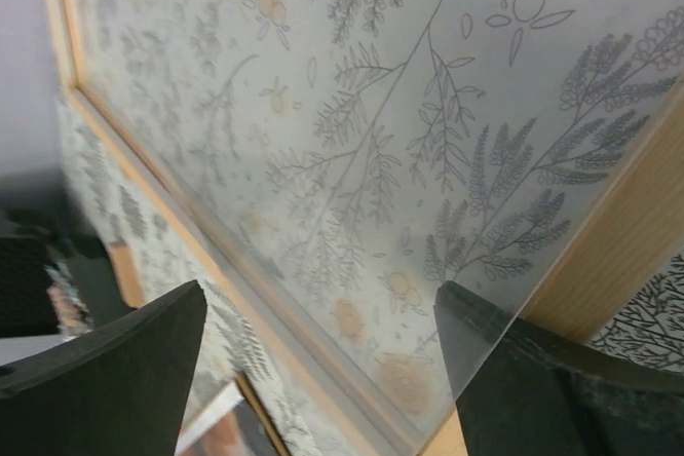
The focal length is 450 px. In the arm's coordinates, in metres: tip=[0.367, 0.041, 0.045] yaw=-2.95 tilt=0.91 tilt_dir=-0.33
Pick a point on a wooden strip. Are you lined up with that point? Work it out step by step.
Wooden strip: pixel (662, 191)
Spot straight below the gripper: (399, 251)
Offset right in the picture ≈ 0.078 m
Offset up in the picture ≈ 0.052 m
Picture right, in the arm's axes = (cos(yaw), sin(yaw)) = (cos(-2.95), sin(-2.95)) = (-0.982, -0.190)
Picture up, in the arm's axes = (-sin(yaw), cos(yaw)) = (0.190, -0.982)
Move = offset right · picture right + offset up · picture up = 0.078 · (-0.982, -0.190) + 0.052 · (0.190, -0.982) = (-0.067, -0.066) m
New position = tip + move = (0.367, 0.041) + (-0.067, -0.066) = (0.300, -0.025) m
Length of the move = √((-0.067)² + (-0.066)²) = 0.094 m
Lined up (within 0.02 m)? 0.094 ≥ 0.02, so no
